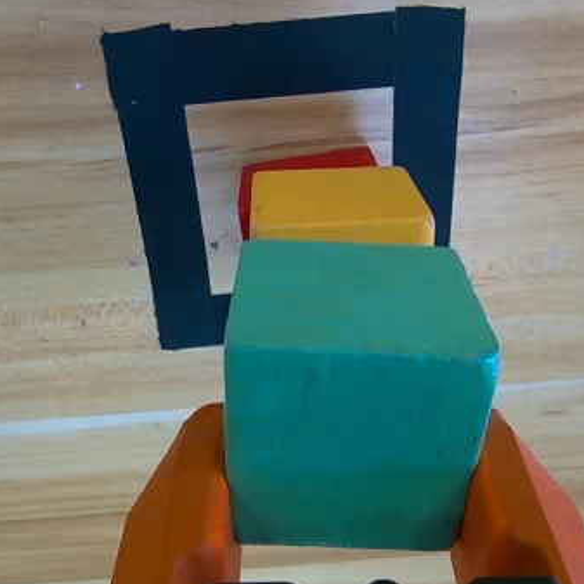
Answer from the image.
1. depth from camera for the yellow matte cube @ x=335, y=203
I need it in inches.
Somewhere near 5.8 inches.
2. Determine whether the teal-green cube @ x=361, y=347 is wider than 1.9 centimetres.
Yes
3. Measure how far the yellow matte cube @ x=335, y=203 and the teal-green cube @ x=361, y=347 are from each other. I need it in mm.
Looks like 62 millimetres.
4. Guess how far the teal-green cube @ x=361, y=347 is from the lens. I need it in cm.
Roughly 9.6 centimetres from the viewpoint.
